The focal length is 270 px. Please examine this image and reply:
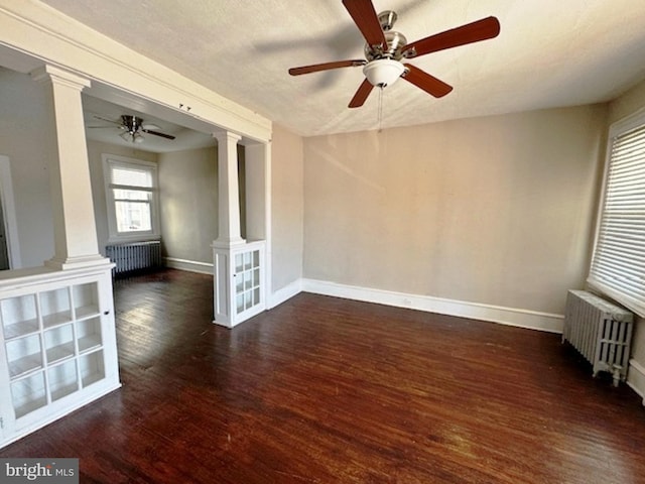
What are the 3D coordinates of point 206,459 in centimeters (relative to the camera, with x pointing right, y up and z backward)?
(-68, -127, -157)

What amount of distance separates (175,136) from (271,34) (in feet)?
11.6

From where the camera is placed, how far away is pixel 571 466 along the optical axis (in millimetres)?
1571

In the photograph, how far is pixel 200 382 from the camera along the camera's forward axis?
7.40 feet

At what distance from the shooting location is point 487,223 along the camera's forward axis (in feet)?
11.5

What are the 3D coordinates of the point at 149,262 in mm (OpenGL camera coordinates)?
(-3861, -461, -6004)

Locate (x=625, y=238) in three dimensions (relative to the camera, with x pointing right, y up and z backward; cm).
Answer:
(282, 3, -250)

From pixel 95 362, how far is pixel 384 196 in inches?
146

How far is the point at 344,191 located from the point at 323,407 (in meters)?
3.09

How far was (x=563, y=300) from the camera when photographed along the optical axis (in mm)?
3225

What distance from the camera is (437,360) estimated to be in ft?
8.80

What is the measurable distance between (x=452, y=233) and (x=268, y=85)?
290 cm

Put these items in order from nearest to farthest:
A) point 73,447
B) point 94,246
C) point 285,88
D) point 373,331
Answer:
point 73,447 → point 94,246 → point 285,88 → point 373,331

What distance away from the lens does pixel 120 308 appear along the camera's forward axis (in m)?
3.84

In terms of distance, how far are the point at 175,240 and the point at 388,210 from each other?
493cm

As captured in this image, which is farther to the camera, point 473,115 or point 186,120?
point 473,115

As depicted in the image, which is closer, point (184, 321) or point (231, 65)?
point (231, 65)

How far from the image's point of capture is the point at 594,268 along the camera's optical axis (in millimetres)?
2957

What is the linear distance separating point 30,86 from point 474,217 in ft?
17.3

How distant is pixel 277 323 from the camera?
345 centimetres

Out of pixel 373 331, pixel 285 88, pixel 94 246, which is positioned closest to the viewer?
pixel 94 246

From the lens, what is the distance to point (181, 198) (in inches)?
235

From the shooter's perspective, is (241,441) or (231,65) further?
(231,65)
